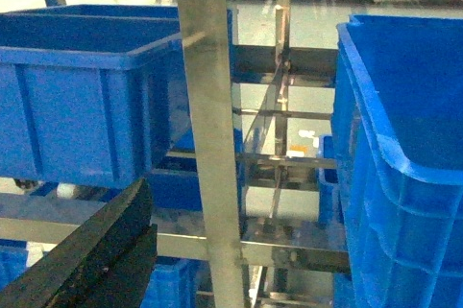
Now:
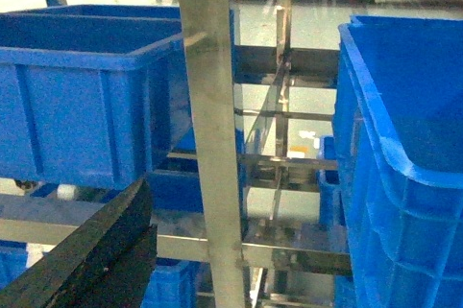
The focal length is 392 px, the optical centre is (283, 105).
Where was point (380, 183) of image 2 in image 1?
[378, 181]
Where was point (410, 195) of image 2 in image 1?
[407, 192]
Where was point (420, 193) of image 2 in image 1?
[417, 190]
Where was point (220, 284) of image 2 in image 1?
[219, 282]
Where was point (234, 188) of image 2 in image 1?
[233, 186]
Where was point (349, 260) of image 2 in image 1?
[347, 258]
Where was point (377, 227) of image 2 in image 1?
[374, 225]
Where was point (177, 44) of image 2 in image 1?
[175, 43]
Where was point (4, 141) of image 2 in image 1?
[3, 141]
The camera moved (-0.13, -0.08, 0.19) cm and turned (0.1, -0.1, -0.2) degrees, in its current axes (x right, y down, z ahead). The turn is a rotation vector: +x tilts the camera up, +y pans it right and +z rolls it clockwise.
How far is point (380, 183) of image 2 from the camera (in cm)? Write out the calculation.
In image 1: (378, 181)
Lens distortion: small
Without the rotation = (378, 181) rotated by (-0.1, 0.1, 0.2) degrees = (378, 182)
Disparity in x = 378 - 380 = -2 px, too small to triangulate
Depth ~ 28.1 cm
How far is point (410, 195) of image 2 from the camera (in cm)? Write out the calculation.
In image 1: (407, 192)
Lens distortion: small
Without the rotation = (407, 192) rotated by (-0.1, 0.1, 0.2) degrees = (407, 193)
Disparity in x = 407 - 410 = -3 px, too small to triangulate
Depth ~ 23.5 cm
